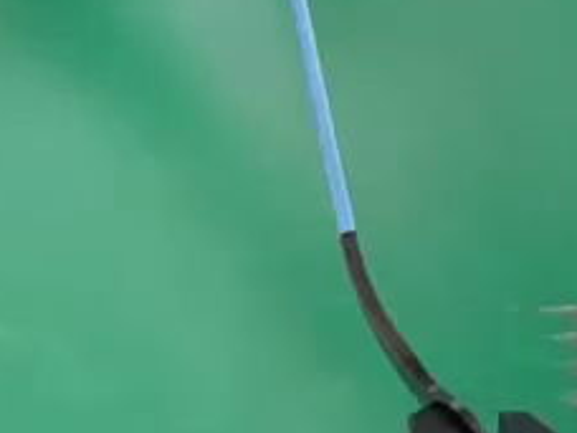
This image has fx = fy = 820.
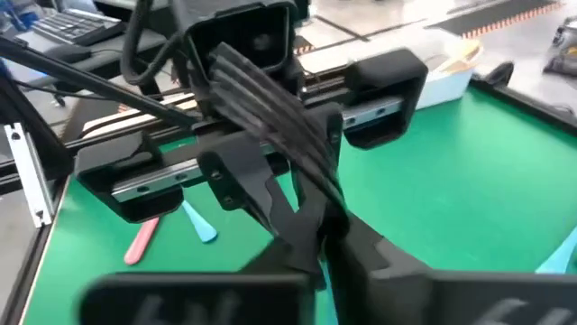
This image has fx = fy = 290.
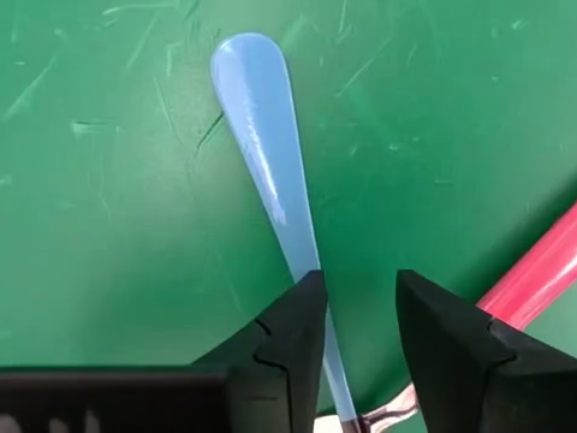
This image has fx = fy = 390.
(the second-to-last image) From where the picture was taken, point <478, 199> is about 0.355 m away.
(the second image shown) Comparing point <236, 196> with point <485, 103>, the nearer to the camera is point <236, 196>.
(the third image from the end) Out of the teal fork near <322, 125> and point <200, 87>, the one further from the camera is point <200, 87>.
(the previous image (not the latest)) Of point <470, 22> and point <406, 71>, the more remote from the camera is point <470, 22>.
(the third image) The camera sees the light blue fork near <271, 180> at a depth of 0.104 m.
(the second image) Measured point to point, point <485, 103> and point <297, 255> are 0.569 m apart.
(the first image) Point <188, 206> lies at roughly 0.262 m from the camera.
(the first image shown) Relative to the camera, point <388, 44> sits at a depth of 0.259 m.
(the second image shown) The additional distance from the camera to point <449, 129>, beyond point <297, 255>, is 0.398 m.
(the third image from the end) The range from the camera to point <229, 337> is 0.220 m.
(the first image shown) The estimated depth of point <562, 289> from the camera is 0.177 m.
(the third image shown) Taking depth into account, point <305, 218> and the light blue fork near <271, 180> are 0.014 m apart.
